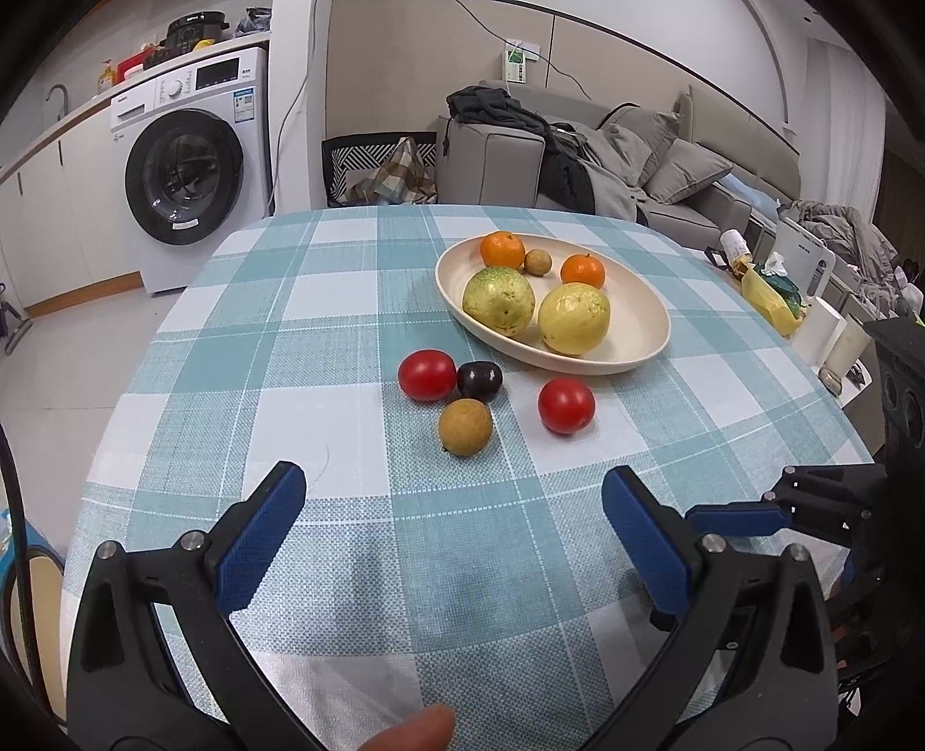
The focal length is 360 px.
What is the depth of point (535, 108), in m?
1.277
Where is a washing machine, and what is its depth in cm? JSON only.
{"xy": [191, 162], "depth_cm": 91.7}
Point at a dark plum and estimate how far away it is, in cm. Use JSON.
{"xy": [479, 380], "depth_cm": 19.3}
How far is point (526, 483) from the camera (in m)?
0.168
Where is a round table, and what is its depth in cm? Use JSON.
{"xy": [277, 359], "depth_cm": 21.8}
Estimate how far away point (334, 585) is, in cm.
12.1
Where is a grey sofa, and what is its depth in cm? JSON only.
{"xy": [686, 220], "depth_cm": 109.4}
